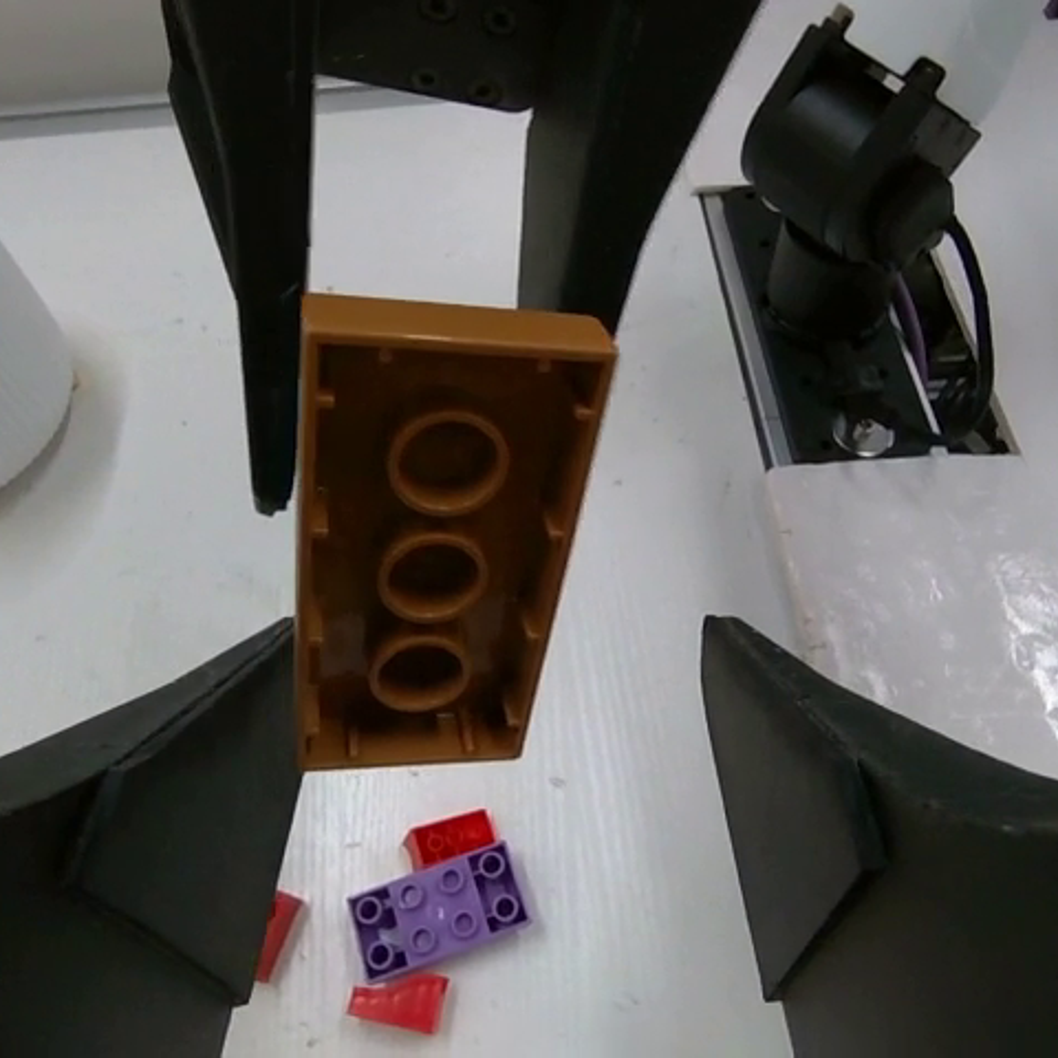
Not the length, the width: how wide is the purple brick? About 3.1 cm.
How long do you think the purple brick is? Around 6.2 cm long.
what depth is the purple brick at Close to 31.5 cm.
